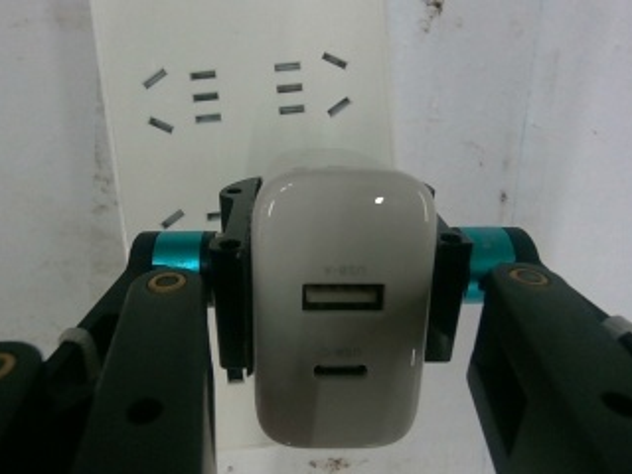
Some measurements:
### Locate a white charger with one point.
[342, 305]

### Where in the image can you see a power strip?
[239, 89]

